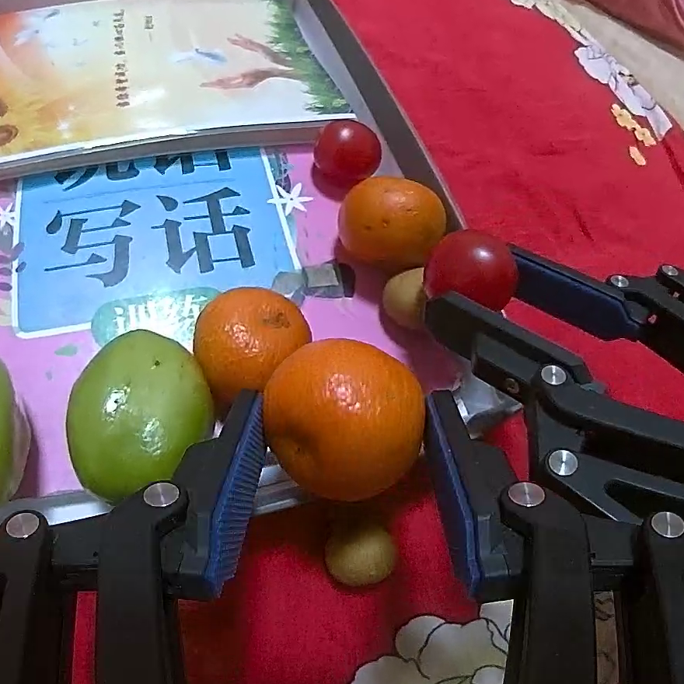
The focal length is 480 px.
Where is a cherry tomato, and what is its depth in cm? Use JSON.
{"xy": [473, 264], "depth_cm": 14.7}
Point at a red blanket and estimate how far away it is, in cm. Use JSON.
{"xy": [542, 155], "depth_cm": 27.5}
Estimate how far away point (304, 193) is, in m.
0.210
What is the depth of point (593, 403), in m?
0.103
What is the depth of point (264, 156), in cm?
21.3
